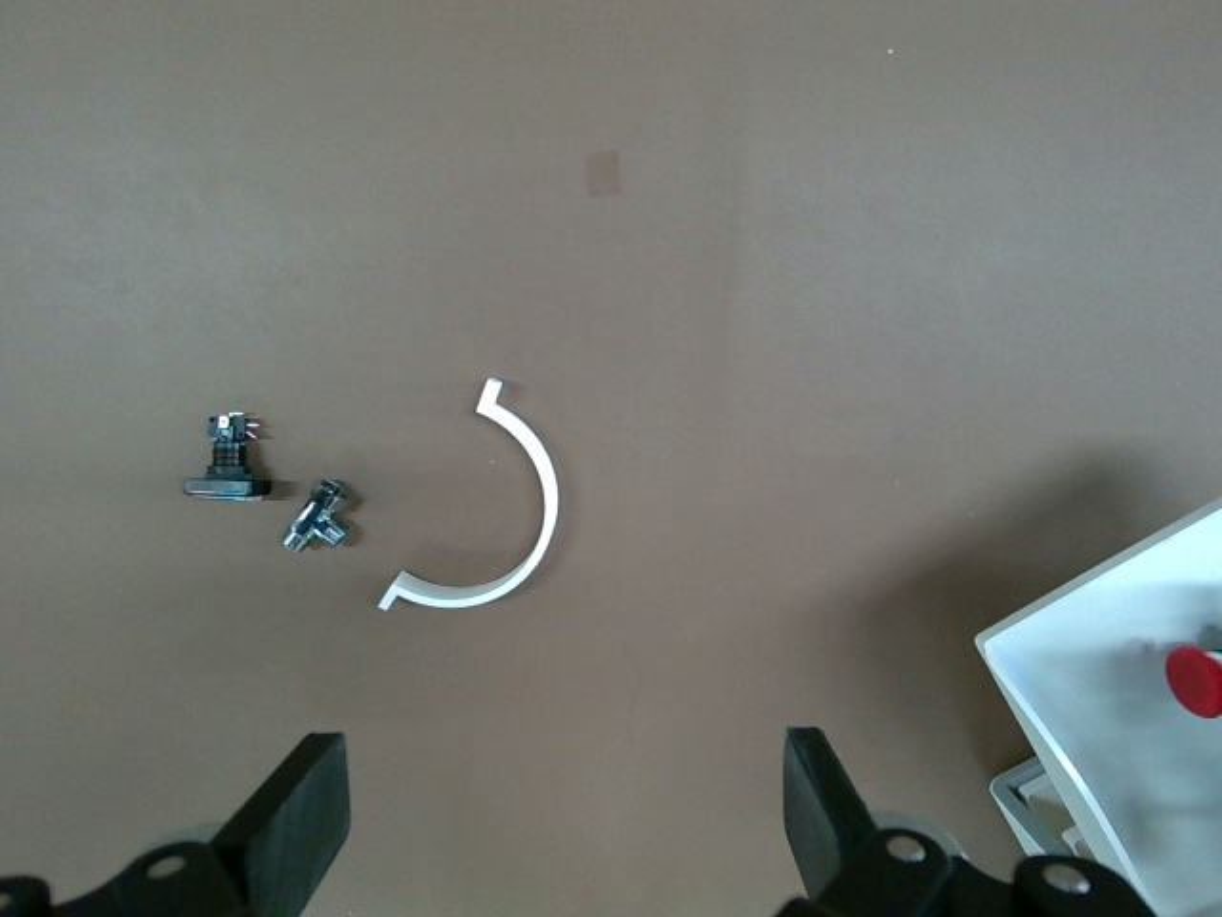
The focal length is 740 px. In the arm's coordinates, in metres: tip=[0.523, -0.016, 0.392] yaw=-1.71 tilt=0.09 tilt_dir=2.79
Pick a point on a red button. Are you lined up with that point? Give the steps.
Red button: at (1194, 673)
Going straight down, the gripper lands at: (613, 454)
Gap right in the picture ≈ 0.327 m
Gap up in the picture ≈ -0.103 m
Picture right, in the arm's axes = (cos(yaw), sin(yaw)) = (cos(-1.71), sin(-1.71)) = (-0.139, -0.990)
Picture up, in the arm's axes = (-sin(yaw), cos(yaw)) = (0.990, -0.139)
Move = gap right × picture right + gap up × picture up = 0.327 × (-0.139, -0.990) + (-0.103) × (0.990, -0.139) = (-0.147, -0.309) m
Goal = tip + move = (0.523, -0.016) + (-0.147, -0.309) = (0.376, -0.325) m
Distance to move = √((-0.147)² + (-0.309)²) = 0.342 m
Lined up (within 0.02 m)? 0.342 ≥ 0.02, so no
